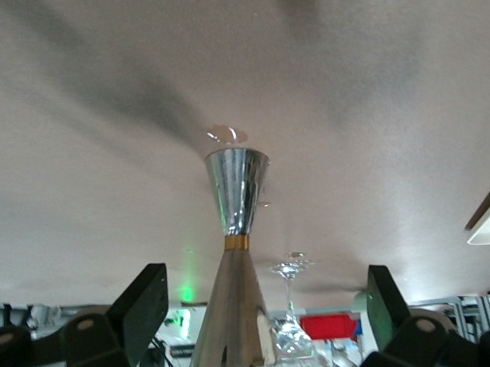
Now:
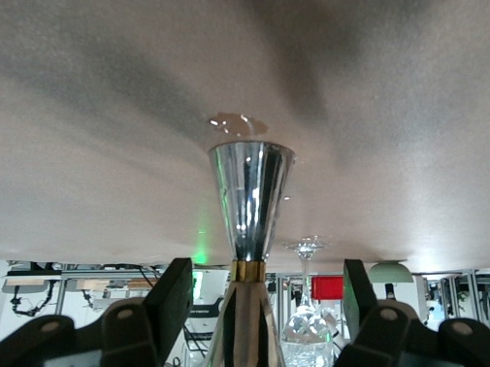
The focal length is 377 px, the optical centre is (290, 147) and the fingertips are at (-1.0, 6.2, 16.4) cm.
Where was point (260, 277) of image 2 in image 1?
[245, 247]
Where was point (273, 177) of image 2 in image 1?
[254, 173]
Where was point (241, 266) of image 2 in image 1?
[231, 240]
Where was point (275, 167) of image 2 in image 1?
[255, 166]
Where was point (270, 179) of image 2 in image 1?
[251, 174]
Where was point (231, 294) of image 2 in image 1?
[221, 266]
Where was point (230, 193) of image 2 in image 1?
[221, 188]
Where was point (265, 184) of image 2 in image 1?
[248, 179]
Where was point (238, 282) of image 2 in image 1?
[228, 251]
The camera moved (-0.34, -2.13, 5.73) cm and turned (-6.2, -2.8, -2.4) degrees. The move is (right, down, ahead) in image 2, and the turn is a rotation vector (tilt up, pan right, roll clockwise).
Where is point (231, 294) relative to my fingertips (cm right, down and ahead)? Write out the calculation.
Match in image 1: (221, 266)
Lens distortion: small
Without the rotation = (221, 266) rotated by (6.2, 2.8, 2.4) degrees = (238, 219)
Shift in y = 219 - 294 = -75 px
Pixels from centre = 219 - 147 = 72 px
Depth = (focal length * move down - pixels from centre * move ahead) / shift = (377 * (-2.13) - 72 * 5.73) / (-75) = (-803.01 - 412.56) / (-75) = -1215.57 / (-75) = 16.2 cm
Right of the camera = (x - centre x) * depth / focal length = (231 - 290) * 16.2 / 377 = -2.5 cm
Down from the camera = (y - centre y) * depth / focal length = (294 - 147) * 16.2 / 377 = 6.3 cm
Offset = (right, down, depth) - fingertips = (-2.5, 6.3, 16.2) - (-1.0, 6.2, 16.4) = (-1.5, 0.1, -0.2) cm
Between the fingers? yes
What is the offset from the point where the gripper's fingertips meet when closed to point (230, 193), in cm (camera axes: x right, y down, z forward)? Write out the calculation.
Match in image 1: (221, 188)
Lens distortion: small
Without the rotation = (221, 188) rotated by (6.2, 2.8, 2.4) degrees = (239, 144)
Shift in y = 144 - 193 = -49 px
Pixels from centre = 144 - 147 = -3 px
Depth = (focal length * move down - pixels from centre * move ahead) / shift = (377 * (-2.13) - (-3) * 5.73) / (-49) = (-803.01 - (-17.19)) / (-49) = -785.82 / (-49) = 16.0 cm
Right of the camera = (x - centre x) * depth / focal length = (230 - 290) * 16.0 / 377 = -2.5 cm
Down from the camera = (y - centre y) * depth / focal length = (193 - 147) * 16.0 / 377 = 2.0 cm
Offset = (right, down, depth) - fingertips = (-2.5, 2.0, 16.0) - (-1.0, 6.2, 16.4) = (-1.5, -4.2, -0.4) cm
Between the fingers? no
